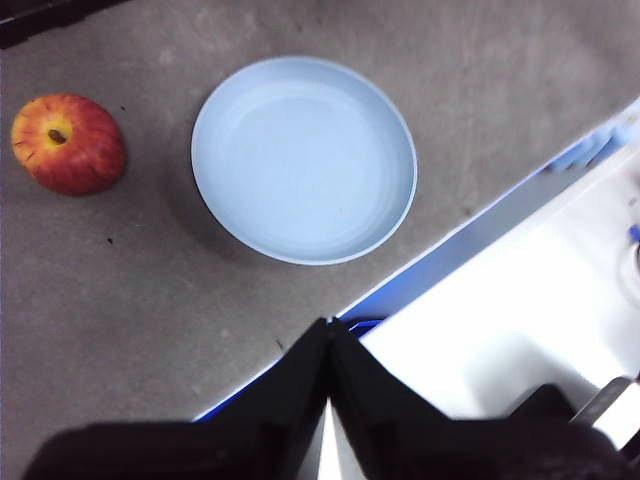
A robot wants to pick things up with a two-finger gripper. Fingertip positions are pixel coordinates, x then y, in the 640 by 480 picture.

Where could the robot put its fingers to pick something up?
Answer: [[14, 178], [131, 124]]

